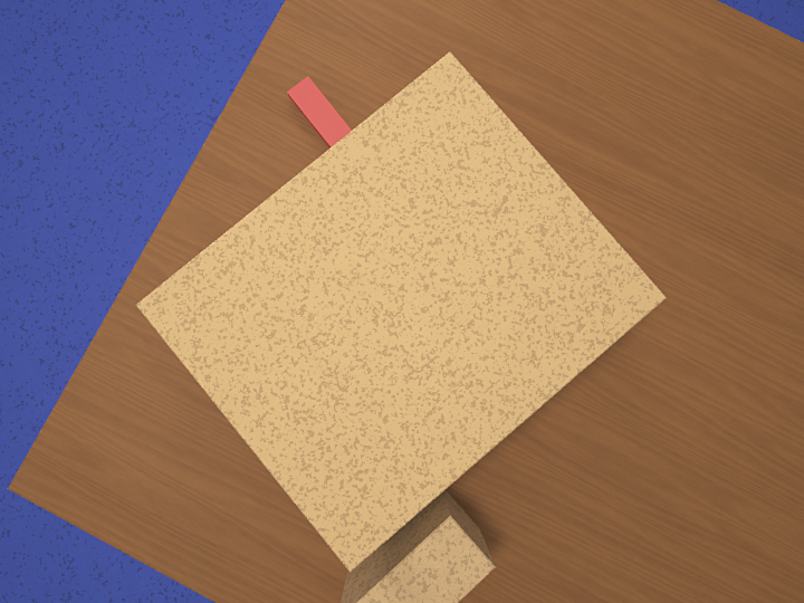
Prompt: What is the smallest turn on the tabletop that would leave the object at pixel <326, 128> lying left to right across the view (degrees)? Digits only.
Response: 52

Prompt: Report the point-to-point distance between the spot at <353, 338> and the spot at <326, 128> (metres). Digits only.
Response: 0.151

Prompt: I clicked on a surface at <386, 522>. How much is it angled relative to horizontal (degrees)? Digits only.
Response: 0

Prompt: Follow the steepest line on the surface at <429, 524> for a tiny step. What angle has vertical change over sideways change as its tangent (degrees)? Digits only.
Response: 90

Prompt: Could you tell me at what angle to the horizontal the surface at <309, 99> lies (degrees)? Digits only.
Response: 0

